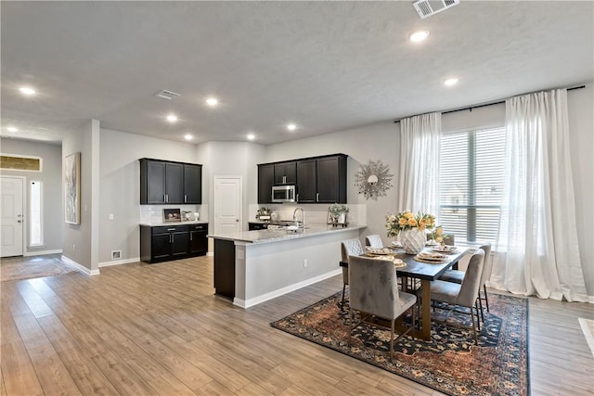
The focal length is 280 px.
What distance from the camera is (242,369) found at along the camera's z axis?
2.38 metres

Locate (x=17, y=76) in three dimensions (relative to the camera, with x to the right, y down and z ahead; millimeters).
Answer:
(-3520, -1529, 3584)

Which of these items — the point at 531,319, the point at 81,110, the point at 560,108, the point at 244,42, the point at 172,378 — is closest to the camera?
the point at 172,378

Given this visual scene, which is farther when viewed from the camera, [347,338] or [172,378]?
[347,338]

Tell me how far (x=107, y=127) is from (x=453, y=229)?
7.28m

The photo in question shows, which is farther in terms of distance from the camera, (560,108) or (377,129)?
(377,129)

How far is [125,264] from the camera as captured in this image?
6363mm

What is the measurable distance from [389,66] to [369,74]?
282 mm

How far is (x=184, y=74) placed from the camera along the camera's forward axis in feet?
11.7

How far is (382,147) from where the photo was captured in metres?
5.87

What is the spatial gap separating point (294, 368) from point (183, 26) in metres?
3.16

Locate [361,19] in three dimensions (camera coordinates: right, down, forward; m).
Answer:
(0.57, -1.57, 2.51)

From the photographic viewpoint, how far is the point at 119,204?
6504 millimetres

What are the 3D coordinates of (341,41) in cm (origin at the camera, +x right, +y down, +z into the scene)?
(44, -157, 285)

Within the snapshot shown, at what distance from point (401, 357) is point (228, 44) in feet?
11.2

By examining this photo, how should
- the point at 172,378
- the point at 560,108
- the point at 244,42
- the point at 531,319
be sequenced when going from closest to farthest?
the point at 172,378, the point at 244,42, the point at 531,319, the point at 560,108

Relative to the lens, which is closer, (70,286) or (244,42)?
(244,42)

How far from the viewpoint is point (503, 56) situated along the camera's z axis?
314 centimetres

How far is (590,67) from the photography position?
3469 mm

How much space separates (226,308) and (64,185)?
5.71 m

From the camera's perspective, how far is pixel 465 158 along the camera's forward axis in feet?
16.3

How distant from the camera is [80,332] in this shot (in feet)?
10.0

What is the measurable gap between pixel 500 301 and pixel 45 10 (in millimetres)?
5989
